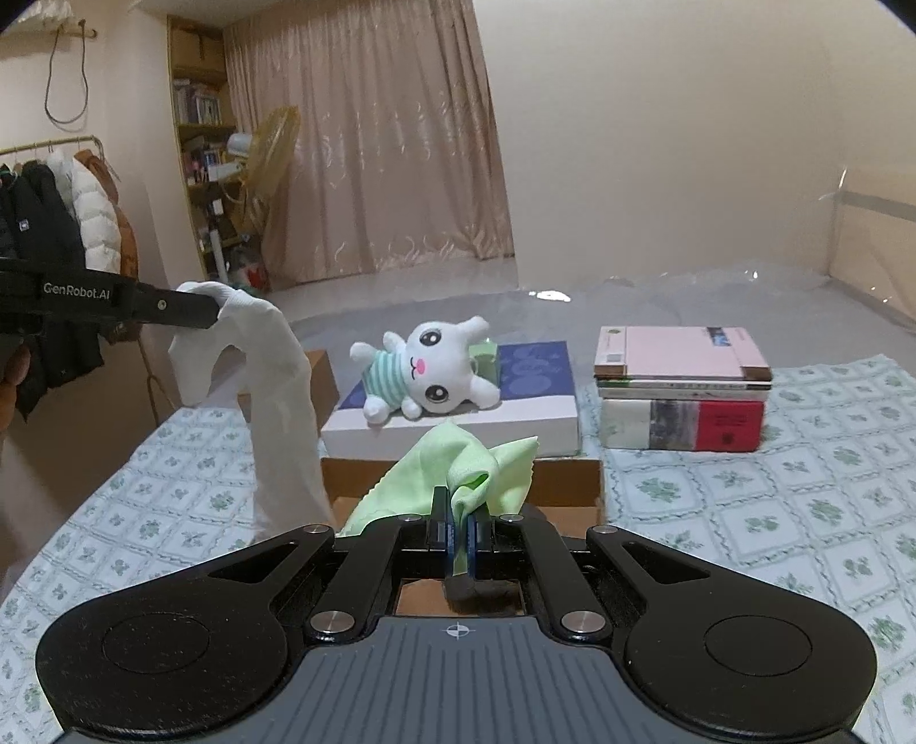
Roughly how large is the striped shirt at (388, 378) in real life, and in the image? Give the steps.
Physical size: about 6.3 cm
Edge pixels: (378, 396), (401, 357)
Apparent size = sqrt((401 - 378)^2 + (396 - 357)^2) = 45 px
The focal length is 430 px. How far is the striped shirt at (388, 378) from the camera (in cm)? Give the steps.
Distance from the camera = focal length * physical size / apparent size = 430 * 6.3 / 45 = 60.2 cm
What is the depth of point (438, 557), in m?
0.093
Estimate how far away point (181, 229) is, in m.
1.560
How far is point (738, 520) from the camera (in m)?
0.368
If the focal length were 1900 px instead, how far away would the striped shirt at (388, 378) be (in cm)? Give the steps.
Distance from the camera = focal length * physical size / apparent size = 1900 * 6.3 / 45 = 266.0 cm
